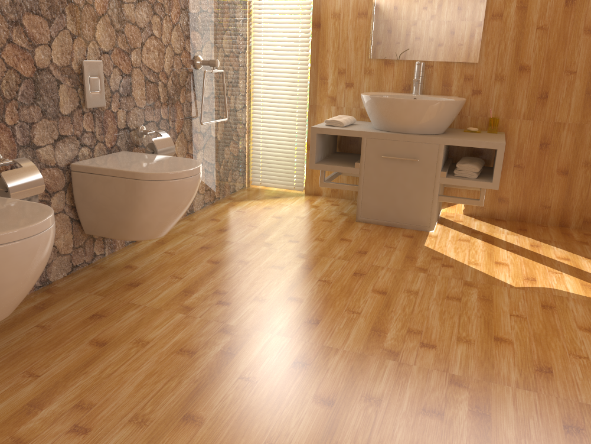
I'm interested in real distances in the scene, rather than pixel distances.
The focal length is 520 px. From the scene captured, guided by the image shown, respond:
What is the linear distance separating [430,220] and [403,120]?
2.02 feet

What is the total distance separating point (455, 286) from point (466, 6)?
182 cm

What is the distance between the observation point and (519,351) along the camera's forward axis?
6.21 feet

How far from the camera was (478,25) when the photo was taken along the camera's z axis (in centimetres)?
321

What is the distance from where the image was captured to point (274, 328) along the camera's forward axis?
199 centimetres

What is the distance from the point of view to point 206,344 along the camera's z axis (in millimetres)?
1862

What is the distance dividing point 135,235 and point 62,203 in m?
0.33

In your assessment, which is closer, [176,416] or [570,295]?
[176,416]

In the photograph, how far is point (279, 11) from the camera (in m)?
3.63

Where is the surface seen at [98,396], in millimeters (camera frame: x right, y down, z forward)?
(-586, 521, 1563)

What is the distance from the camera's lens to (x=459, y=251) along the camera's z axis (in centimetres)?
286

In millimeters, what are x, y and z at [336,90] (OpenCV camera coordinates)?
(283, -909, 3631)

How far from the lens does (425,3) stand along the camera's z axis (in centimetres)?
328

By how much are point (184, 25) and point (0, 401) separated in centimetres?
215

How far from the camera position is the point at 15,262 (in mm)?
1452

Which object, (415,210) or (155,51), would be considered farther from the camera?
(415,210)

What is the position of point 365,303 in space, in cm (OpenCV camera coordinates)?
(30, 35, 222)

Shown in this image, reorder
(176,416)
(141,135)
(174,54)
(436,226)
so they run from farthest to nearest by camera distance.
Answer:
(436,226), (174,54), (141,135), (176,416)

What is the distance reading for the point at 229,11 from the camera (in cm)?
339

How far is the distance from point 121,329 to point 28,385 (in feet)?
1.28

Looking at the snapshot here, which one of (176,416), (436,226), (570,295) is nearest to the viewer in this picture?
(176,416)

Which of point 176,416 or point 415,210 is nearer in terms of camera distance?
point 176,416

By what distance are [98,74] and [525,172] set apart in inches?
102
